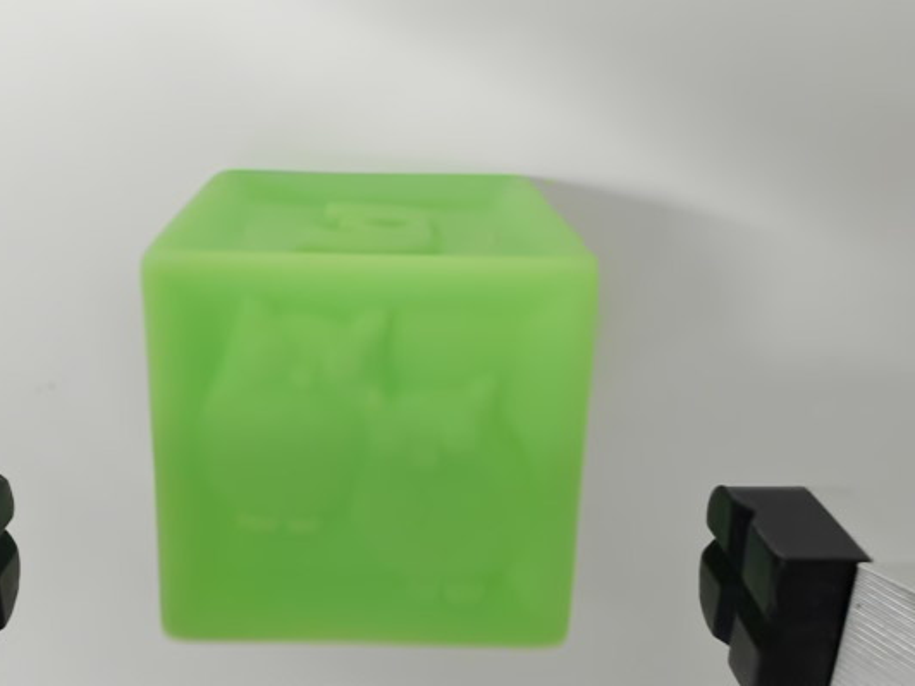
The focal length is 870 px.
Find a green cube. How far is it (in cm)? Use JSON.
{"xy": [370, 343], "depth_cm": 10.9}
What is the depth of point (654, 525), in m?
0.174
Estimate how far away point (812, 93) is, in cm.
15.1
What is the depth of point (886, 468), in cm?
17.1
